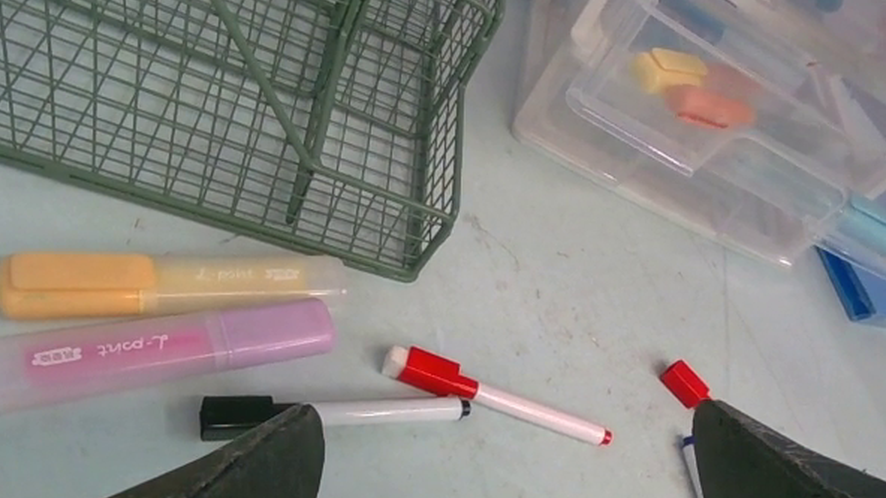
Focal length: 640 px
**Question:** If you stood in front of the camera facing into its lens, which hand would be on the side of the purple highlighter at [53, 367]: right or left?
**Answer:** right

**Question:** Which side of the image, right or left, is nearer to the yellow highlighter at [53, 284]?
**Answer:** left

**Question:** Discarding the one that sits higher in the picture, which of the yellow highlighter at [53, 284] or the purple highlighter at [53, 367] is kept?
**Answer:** the purple highlighter

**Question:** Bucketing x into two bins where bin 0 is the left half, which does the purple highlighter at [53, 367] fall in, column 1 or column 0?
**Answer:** column 0

